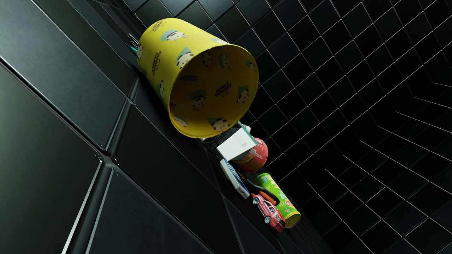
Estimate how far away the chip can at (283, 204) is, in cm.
117.4
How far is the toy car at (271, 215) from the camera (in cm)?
86.5
